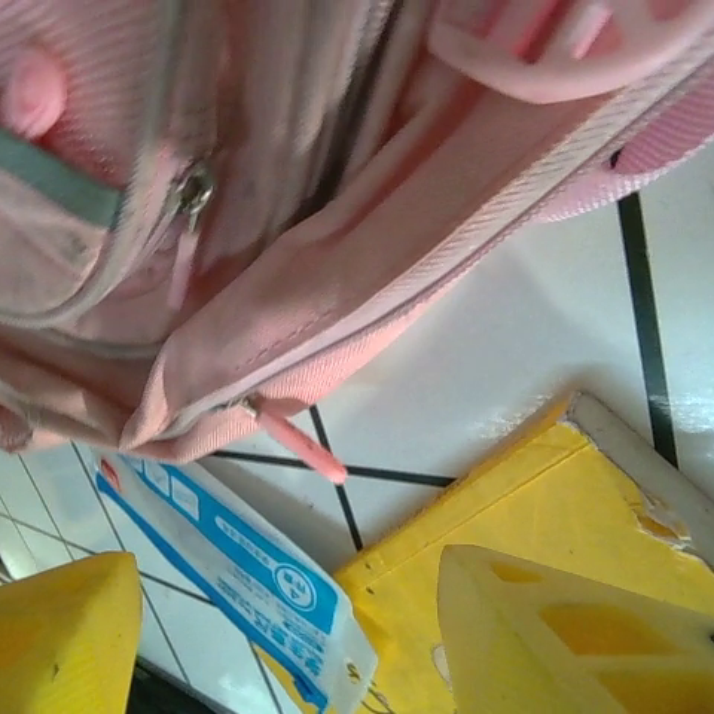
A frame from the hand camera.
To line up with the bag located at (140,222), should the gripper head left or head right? left
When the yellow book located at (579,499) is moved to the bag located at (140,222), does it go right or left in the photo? left
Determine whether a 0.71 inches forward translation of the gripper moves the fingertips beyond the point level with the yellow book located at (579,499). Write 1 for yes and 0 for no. 0
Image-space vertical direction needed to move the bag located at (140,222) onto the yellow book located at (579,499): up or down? down
